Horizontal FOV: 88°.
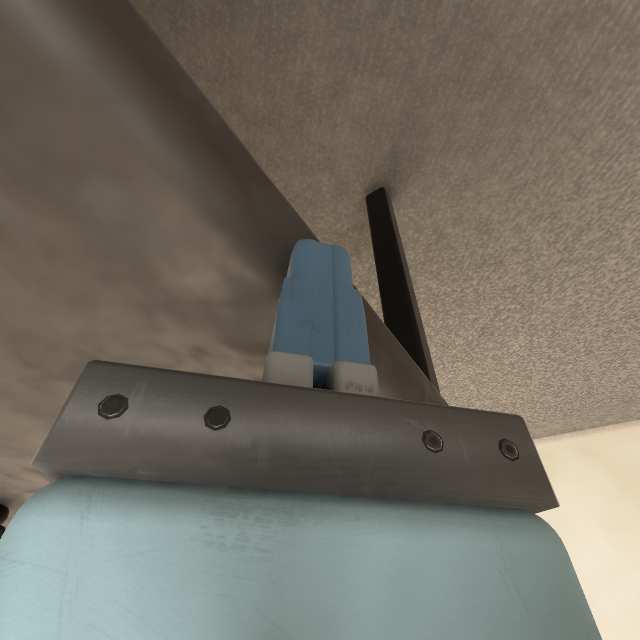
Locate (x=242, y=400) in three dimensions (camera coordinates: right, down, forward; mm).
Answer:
(-15, 16, 64)

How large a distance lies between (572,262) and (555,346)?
0.49 m

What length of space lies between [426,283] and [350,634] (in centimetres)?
119.9

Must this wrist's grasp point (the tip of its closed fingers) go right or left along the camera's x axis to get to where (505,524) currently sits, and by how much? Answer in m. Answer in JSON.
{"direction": "right", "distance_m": 0.037}

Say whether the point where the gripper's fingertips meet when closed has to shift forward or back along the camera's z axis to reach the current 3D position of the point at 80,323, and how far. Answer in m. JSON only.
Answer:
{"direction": "forward", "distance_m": 0.025}

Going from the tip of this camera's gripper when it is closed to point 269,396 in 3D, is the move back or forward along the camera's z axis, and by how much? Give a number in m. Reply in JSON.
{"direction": "back", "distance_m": 0.065}

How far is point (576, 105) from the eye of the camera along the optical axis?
2.484ft

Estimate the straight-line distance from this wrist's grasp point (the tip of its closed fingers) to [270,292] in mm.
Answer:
20

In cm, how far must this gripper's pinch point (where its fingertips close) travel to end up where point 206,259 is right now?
4.1

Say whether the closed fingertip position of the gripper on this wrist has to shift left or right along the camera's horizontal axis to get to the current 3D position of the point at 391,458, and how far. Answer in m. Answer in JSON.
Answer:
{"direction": "right", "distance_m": 0.017}

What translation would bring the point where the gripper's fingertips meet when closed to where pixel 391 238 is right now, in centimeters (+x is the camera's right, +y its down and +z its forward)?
(16.4, -16.8, 61.2)

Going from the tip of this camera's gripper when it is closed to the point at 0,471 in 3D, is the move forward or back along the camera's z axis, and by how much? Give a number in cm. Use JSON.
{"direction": "forward", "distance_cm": 19.8}

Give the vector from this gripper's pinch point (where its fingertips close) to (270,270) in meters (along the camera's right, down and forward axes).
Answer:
(-0.017, -0.004, 0.002)

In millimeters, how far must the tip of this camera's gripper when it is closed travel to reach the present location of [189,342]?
77

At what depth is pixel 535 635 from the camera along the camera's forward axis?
5.0 cm

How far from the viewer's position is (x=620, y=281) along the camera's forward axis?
1.15 metres

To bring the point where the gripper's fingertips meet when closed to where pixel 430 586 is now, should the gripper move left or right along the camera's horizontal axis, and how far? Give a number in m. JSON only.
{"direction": "right", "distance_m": 0.020}

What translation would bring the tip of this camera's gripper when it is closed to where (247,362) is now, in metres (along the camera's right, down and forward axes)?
(-0.036, 0.039, 0.048)

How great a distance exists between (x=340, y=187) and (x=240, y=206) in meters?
0.86

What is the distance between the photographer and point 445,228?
1003mm
